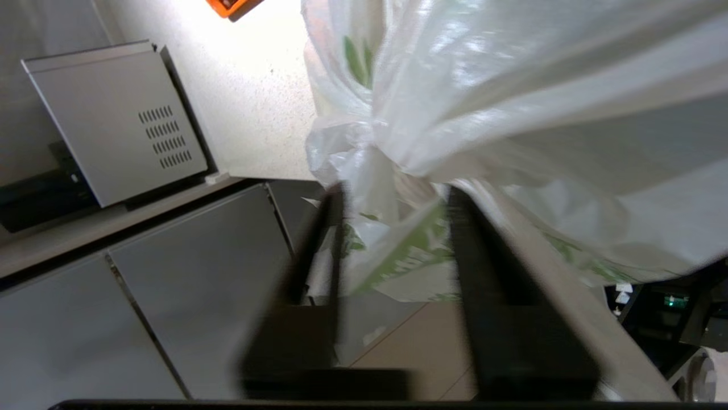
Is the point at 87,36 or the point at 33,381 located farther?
the point at 87,36

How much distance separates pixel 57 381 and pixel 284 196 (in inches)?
22.47

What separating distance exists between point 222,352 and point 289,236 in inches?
12.42

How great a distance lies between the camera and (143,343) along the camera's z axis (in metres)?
0.764

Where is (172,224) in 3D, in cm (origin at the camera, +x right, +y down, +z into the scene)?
(-42.3, 5.0, 79.6)

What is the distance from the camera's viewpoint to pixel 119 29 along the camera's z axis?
1.048m

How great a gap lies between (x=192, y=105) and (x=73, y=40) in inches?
19.45

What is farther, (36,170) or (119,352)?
(36,170)

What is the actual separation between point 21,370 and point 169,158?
1.636ft

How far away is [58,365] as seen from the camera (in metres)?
0.680

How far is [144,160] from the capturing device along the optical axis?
0.877 m

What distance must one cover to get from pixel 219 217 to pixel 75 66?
1.391 feet

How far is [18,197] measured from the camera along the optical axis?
0.912m

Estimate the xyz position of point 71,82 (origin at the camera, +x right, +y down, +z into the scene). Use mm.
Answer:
(-620, -245, 772)

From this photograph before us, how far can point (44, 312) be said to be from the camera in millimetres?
665

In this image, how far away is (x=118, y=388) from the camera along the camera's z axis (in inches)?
29.09

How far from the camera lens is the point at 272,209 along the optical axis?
924mm

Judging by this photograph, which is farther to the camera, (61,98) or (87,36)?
(87,36)

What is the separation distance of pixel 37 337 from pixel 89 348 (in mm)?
82

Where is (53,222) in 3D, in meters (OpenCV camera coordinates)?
(-0.841, 0.059, 0.983)

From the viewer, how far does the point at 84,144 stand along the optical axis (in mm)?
798
